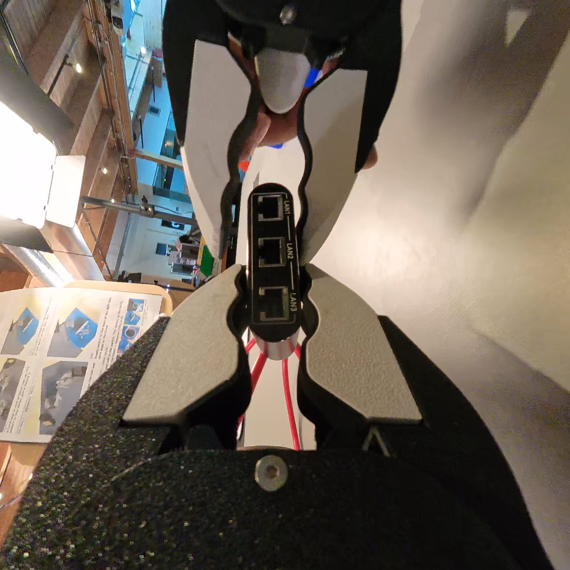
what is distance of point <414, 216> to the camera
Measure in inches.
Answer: 7 in
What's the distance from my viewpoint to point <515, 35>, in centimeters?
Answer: 14 cm
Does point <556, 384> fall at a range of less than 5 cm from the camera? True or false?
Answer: False
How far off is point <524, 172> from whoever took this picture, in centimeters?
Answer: 12 cm
